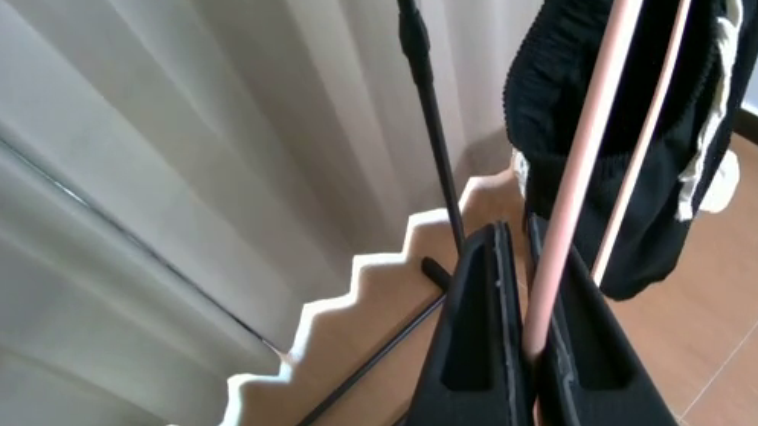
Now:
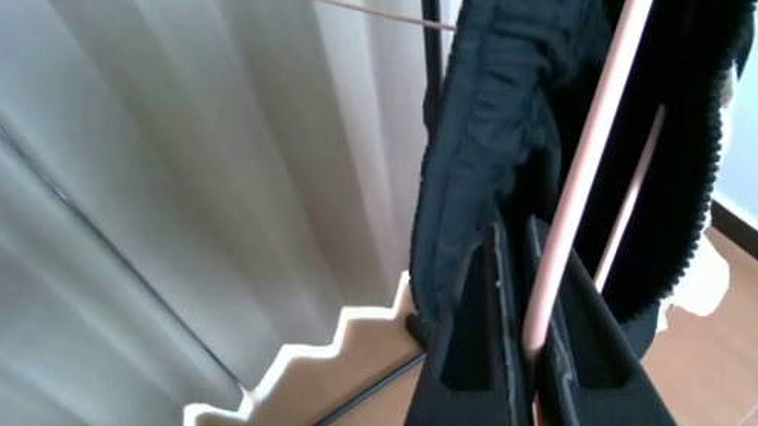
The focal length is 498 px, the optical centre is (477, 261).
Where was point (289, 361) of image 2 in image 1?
[313, 317]
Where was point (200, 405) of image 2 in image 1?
[242, 375]
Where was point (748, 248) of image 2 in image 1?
[757, 139]
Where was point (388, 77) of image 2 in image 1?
[358, 13]
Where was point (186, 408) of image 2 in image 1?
[229, 380]
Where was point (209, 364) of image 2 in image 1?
[243, 334]
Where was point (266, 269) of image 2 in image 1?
[275, 233]
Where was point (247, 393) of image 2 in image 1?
[283, 356]
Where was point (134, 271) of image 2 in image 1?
[148, 253]
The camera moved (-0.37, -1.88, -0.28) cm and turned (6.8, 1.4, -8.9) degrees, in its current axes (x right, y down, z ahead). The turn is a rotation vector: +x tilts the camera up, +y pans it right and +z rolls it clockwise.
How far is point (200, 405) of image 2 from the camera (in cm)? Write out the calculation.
Same point in image 1: (242, 375)
Lens distortion: small
Without the rotation = (242, 375) rotated by (-6.8, -1.4, 8.9) degrees = (199, 400)
Parallax in y = 400 - 405 = -5 px, too small to triangulate
Estimated depth ≈ 113.7 cm
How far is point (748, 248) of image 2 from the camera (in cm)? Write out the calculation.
Same point in image 1: (757, 139)
Lens distortion: small
Without the rotation = (757, 139) rotated by (-6.8, -1.4, 8.9) degrees = (747, 243)
Parallax in y = 243 - 248 = -5 px, too small to triangulate
Estimated depth ≈ 159.6 cm
